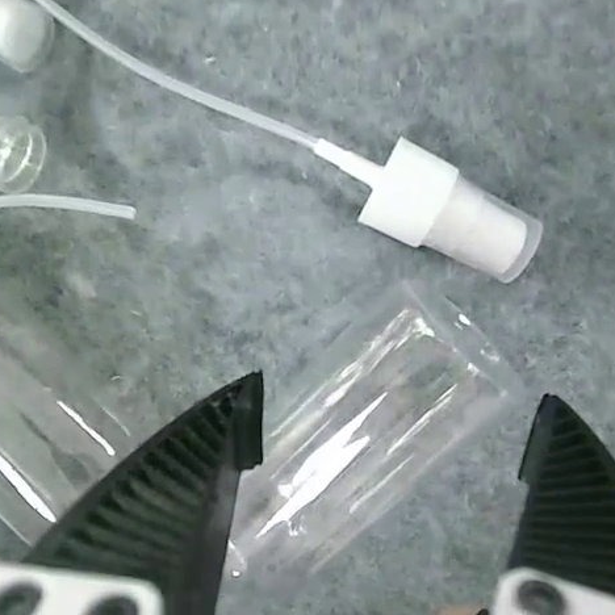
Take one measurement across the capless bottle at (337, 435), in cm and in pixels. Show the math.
Actual size ≈ 5.0 cm
Endpoints: (291, 380), (395, 503)
Size in pixels = √((395 - 291)² + (503 - 380)²) = 161 px
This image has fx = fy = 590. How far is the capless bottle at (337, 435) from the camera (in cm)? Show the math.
Distance from the camera = focal length × actual size / size in pixels = 590 × 5.0 / 161 = 18.3 cm
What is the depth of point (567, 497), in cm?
9.5
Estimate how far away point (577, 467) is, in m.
0.103
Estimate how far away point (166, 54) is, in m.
0.158
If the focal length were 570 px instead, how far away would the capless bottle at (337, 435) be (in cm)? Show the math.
Distance from the camera = focal length × actual size / size in pixels = 570 × 5.0 / 161 = 17.7 cm
